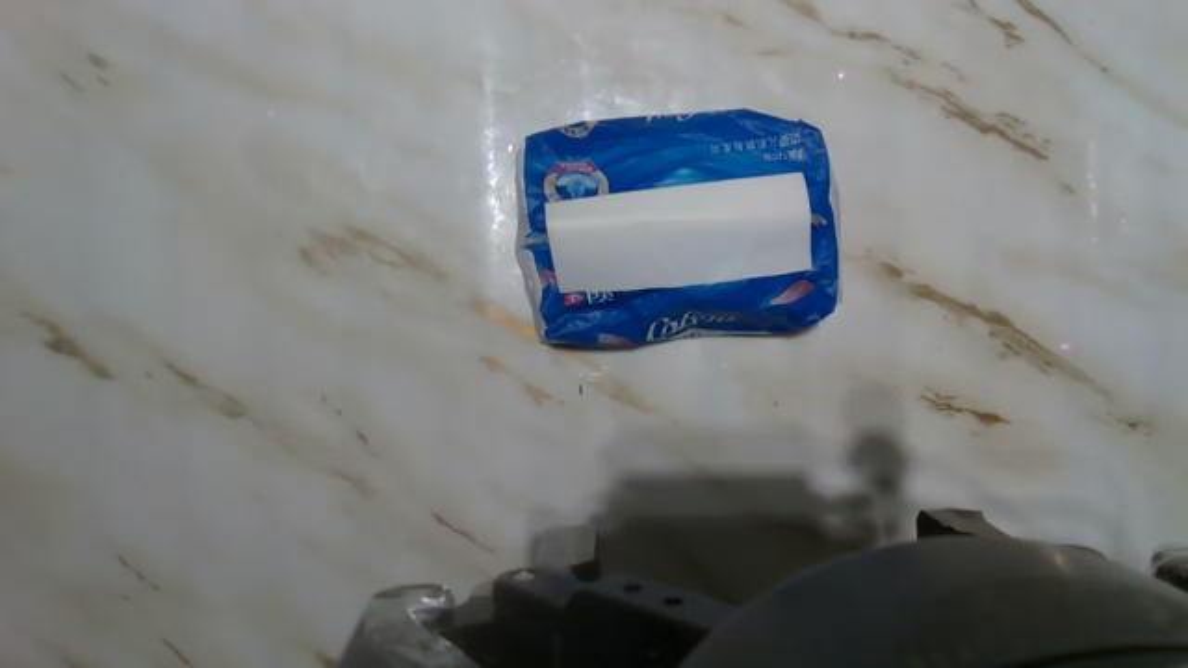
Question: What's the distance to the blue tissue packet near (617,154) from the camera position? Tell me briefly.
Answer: It's roughly 39.2 centimetres from the lens.

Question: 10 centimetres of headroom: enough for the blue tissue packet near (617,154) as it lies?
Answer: Yes.

